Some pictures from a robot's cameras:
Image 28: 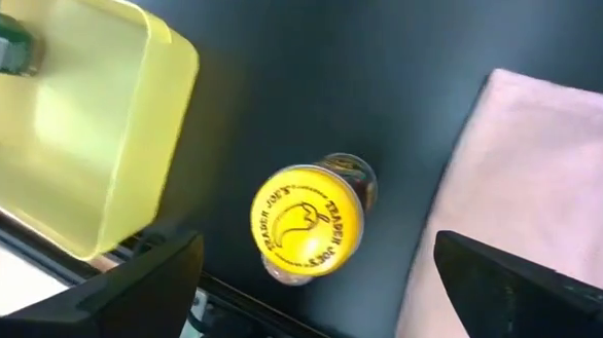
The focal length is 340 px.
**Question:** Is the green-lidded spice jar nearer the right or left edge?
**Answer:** left

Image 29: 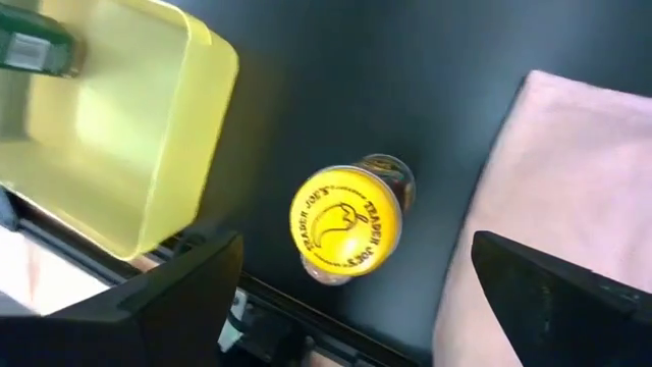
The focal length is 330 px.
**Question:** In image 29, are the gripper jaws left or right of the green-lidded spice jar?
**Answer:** right

